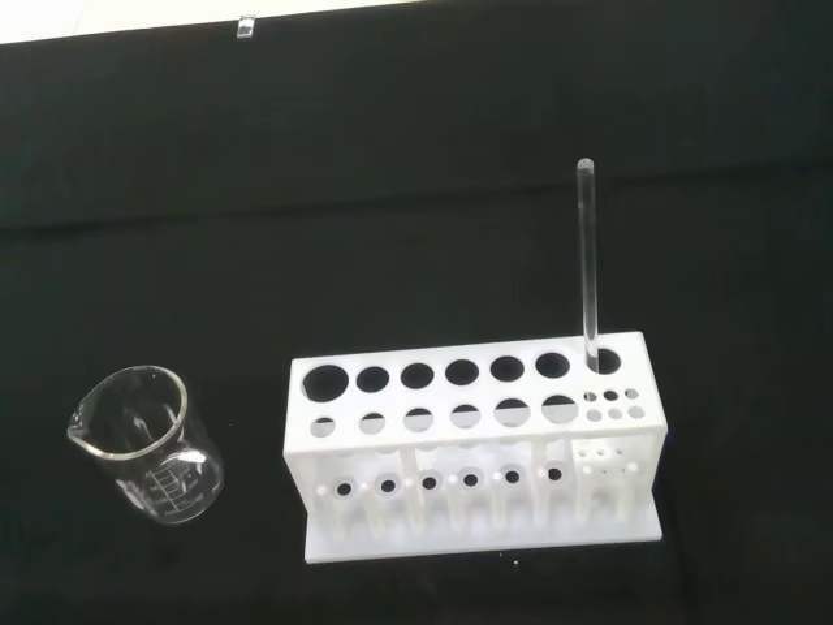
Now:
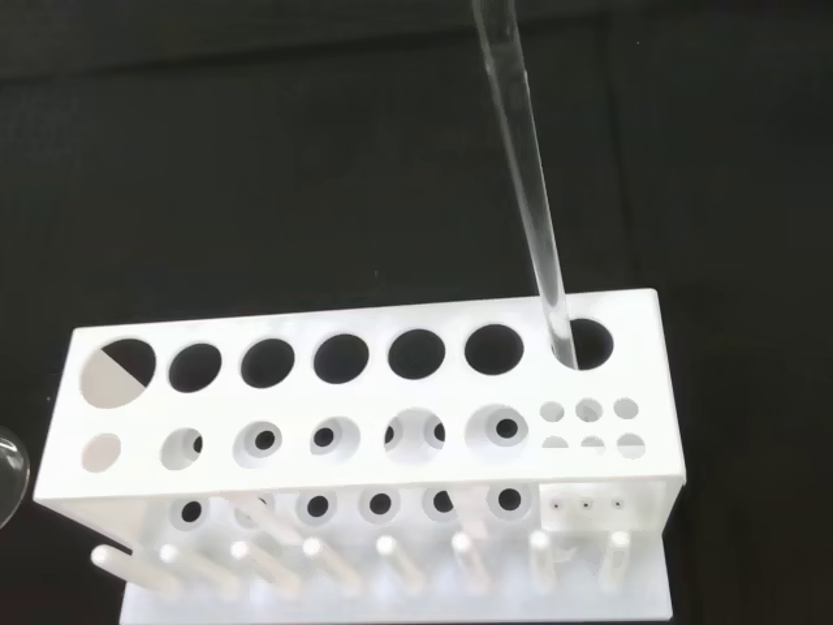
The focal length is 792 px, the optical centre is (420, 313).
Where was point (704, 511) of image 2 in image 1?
[676, 476]
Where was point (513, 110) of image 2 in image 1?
[587, 225]
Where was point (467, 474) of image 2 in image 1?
[546, 429]
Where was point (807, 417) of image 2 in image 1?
[734, 421]
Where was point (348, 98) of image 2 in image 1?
[418, 231]
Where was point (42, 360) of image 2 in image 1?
[223, 399]
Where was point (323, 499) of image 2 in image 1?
[432, 479]
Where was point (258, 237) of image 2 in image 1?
[366, 319]
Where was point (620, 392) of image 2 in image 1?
[627, 386]
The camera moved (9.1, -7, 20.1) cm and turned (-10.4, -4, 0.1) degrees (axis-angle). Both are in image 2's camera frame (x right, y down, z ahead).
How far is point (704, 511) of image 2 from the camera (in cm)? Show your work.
Match in image 1: (676, 476)
Lens distortion: small
Corrected for the turn = (676, 476) rotated by (10.4, 4, -0.1) degrees = (733, 332)
Disparity in y = 332 − 511 = -179 px
Pixels from centre = 332 − 313 = 19 px
Depth = (focal length × move down − pixels from centre × move ahead) / disparity = (792 × (-7) − 19 × 20.1) / (-179) = (-5544 − 381.9) / (-179) = -5925.9 / (-179) = 33.1 cm
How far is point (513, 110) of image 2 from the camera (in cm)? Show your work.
Match in image 1: (587, 225)
Lens distortion: small
Corrected for the turn = (587, 225) rotated by (10.4, 4, -0.1) degrees = (653, 71)
Disparity in x = 653 − 513 = 140 px
Pixels from centre = 653 − 420 = 233 px
Depth = (focal length × move right − pixels from centre × move ahead) / disparity = (792 × 9.1 − 233 × 20.1) / 140 = (7207.2 − 4683.3) / 140 = 2523.9 / 140 = 18.0 cm
